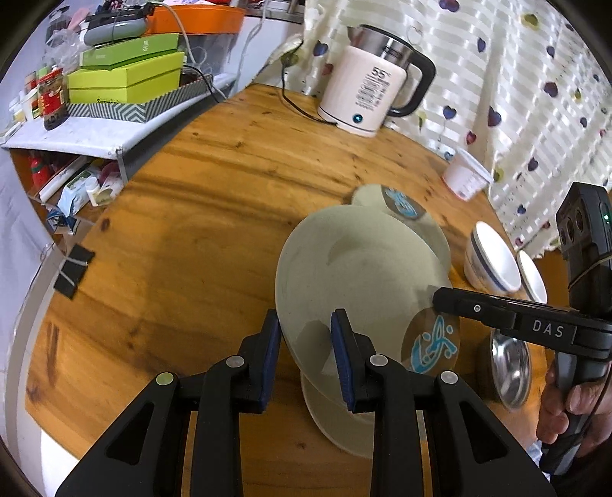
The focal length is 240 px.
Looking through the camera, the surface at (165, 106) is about 29.7cm away.
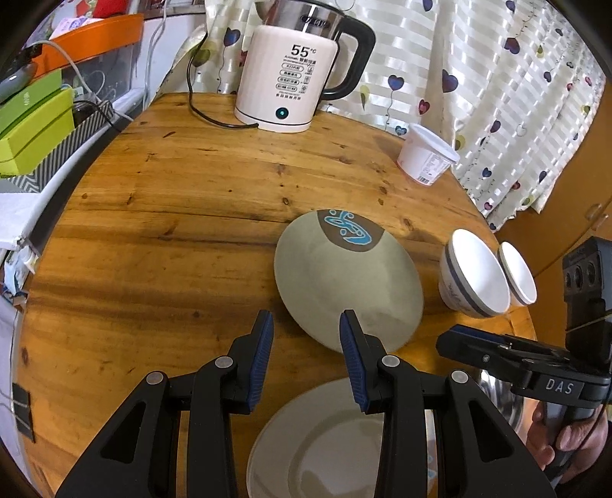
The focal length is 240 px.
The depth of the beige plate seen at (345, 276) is 21.2cm.
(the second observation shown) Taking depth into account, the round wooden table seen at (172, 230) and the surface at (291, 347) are 14.7cm apart.
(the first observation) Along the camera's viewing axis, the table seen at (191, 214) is 20.6cm out.
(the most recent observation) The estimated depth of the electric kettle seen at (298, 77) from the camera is 27.4cm.
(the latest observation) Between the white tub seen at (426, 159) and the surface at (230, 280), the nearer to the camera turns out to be the surface at (230, 280).
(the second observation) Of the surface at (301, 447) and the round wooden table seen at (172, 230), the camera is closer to the surface at (301, 447).
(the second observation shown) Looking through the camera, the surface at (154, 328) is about 14.3cm away.
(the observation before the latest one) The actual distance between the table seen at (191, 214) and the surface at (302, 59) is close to 56.6cm.
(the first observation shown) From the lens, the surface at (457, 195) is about 43.6cm away.
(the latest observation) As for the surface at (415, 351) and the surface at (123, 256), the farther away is the surface at (415, 351).
